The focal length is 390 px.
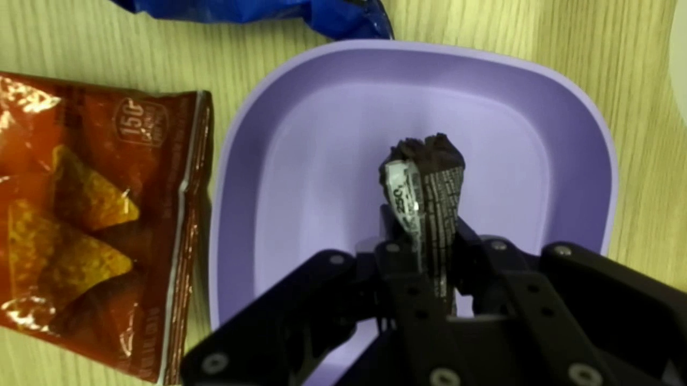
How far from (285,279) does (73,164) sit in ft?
0.326

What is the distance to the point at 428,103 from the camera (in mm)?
192

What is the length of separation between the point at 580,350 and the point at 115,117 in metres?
0.170

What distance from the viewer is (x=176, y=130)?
170 millimetres

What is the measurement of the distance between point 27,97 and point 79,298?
0.077 meters

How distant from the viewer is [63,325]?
0.490 ft

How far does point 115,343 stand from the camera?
163 mm

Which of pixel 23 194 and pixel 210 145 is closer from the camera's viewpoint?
pixel 23 194

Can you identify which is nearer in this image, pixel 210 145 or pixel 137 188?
pixel 137 188

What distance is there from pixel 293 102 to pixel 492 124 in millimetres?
101

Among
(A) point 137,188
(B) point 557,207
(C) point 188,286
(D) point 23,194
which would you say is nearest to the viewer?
(D) point 23,194

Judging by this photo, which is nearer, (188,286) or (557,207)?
(188,286)

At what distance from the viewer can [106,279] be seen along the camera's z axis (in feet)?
0.522

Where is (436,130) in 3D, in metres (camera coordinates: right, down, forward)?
(0.044, -0.029, 0.196)

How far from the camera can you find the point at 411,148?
0.488ft

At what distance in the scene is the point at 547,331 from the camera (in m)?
0.080

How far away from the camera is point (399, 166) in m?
0.146

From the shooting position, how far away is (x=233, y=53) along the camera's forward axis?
180mm

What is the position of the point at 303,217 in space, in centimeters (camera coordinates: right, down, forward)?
(-2.2, 1.5, 19.9)

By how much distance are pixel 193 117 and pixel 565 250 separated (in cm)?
15.6

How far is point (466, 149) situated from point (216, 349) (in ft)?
0.511

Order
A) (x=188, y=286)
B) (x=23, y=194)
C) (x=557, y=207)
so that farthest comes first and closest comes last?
(x=557, y=207)
(x=188, y=286)
(x=23, y=194)

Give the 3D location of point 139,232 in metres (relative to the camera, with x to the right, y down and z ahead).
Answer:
(-0.087, 0.018, 0.164)
